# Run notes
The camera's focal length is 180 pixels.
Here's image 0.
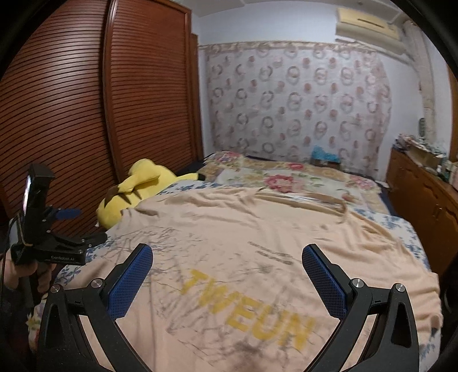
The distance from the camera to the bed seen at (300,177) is 118.2 cm.
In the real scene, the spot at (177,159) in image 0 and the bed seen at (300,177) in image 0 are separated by 91.9 cm, point to point.
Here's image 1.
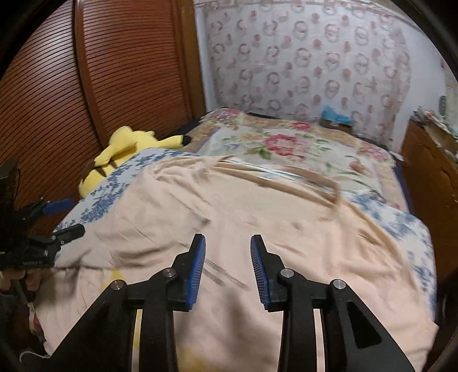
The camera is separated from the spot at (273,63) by 145.6 cm.
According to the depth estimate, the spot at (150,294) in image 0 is 19.5 cm from the camera.
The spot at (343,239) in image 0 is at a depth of 25.8 cm.
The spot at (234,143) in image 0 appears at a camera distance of 228.7 cm.
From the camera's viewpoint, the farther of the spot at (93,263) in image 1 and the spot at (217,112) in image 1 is the spot at (217,112) in image 1.
